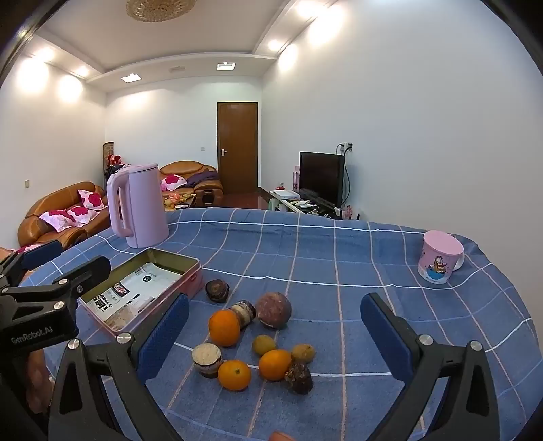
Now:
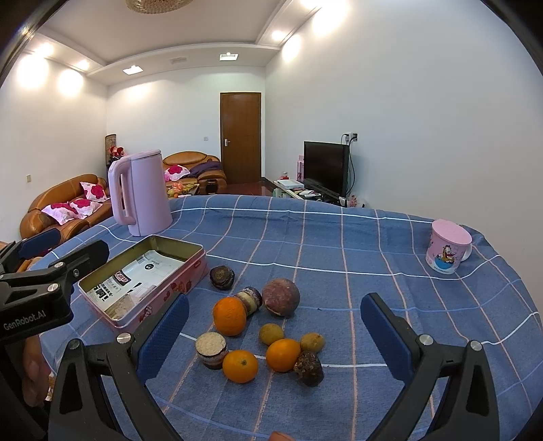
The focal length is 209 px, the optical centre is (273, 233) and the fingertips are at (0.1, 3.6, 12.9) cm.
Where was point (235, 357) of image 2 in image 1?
[230, 367]
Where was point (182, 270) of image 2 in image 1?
[179, 283]
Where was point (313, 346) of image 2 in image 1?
[304, 357]
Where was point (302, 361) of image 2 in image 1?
[293, 370]
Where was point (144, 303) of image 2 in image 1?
[142, 315]
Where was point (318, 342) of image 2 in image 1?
[308, 352]
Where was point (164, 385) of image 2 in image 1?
[162, 393]
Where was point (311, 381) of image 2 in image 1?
[301, 389]
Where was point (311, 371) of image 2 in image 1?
[300, 380]
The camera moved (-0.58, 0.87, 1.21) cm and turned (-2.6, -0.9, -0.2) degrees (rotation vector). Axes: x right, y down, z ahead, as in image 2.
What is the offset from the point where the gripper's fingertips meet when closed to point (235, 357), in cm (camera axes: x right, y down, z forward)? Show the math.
Match in image 1: (230, 367)
Lens distortion: too large to triangulate
Estimated depth: about 16.8 cm
Right of the camera: about -3.5 cm
Down from the camera: about 11.6 cm
Offset = (right, down, depth) - fingertips = (-3.5, 11.6, 16.8) - (0.1, 3.6, 12.9) = (-3.6, 8.0, 3.9) cm
Would closing now pinch that exact spot? no
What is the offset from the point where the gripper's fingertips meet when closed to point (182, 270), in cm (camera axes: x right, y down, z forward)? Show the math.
Match in image 1: (179, 283)
Lens distortion: small
With the camera's turn undone = (179, 283) rotated by (2.6, 0.9, 0.2) degrees = (184, 272)
Shift in x = 184 - 182 = 2 px, too small to triangulate
Estimated depth: about 28.4 cm
Right of the camera: about -13.5 cm
Down from the camera: about 5.4 cm
Offset = (right, down, depth) - fingertips = (-13.5, 5.4, 28.4) - (0.1, 3.6, 12.9) = (-13.6, 1.8, 15.5) cm
Would closing now pinch that exact spot? no
